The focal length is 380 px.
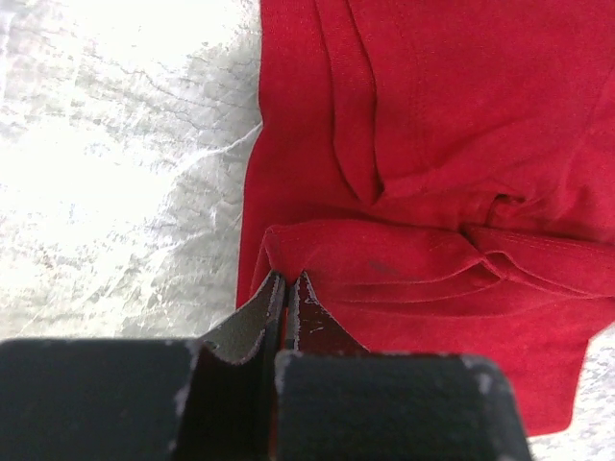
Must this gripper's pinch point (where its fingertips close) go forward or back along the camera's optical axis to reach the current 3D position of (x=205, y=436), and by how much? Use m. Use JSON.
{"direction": "back", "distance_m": 0.107}

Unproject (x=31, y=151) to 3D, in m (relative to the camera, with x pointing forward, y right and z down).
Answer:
(0.153, -0.113, -0.034)

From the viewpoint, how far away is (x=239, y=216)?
184 mm

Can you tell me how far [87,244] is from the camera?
172 millimetres

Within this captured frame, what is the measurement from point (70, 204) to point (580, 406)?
0.41 meters

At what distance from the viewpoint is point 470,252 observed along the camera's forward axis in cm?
18.4

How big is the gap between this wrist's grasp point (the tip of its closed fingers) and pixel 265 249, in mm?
20

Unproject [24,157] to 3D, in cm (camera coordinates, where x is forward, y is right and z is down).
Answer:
(15.3, -11.6, -3.1)

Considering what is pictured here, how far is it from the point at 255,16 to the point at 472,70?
0.10 metres

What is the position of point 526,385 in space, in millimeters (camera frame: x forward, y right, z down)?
(268, 159, 110)

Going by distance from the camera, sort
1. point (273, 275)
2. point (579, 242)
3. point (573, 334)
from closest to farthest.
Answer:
point (273, 275)
point (579, 242)
point (573, 334)

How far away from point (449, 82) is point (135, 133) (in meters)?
0.14

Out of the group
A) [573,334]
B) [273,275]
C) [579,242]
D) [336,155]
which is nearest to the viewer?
[273,275]

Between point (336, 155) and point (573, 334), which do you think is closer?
point (336, 155)

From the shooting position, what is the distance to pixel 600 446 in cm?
35.2

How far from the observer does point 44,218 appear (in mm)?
164

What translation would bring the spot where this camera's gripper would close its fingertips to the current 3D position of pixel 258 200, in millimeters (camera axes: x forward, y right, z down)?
(28, -16, -33)

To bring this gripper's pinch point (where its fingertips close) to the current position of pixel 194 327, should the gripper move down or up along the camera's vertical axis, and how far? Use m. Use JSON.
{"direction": "down", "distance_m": 0.033}

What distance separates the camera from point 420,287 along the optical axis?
0.624 ft

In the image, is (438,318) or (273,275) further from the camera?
(438,318)

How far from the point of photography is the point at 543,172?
0.19 metres

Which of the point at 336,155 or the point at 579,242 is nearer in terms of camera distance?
the point at 336,155

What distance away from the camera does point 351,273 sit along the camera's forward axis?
0.17 metres

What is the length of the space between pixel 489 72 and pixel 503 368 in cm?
19.5

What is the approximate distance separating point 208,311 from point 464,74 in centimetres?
17.3

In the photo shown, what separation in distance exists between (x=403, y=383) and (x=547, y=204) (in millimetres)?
212

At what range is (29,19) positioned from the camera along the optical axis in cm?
13.7
